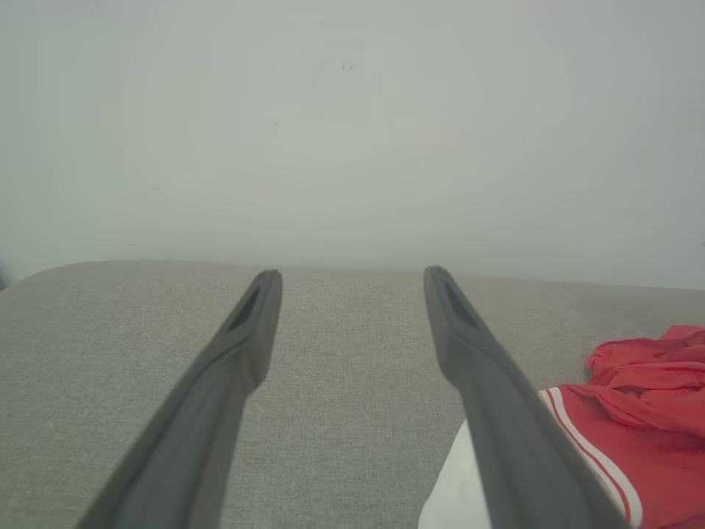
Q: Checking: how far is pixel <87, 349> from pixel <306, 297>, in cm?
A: approximately 20.8 cm
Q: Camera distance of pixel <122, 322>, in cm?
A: approximately 36.3 cm
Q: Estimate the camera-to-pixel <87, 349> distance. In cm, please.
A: approximately 32.8 cm
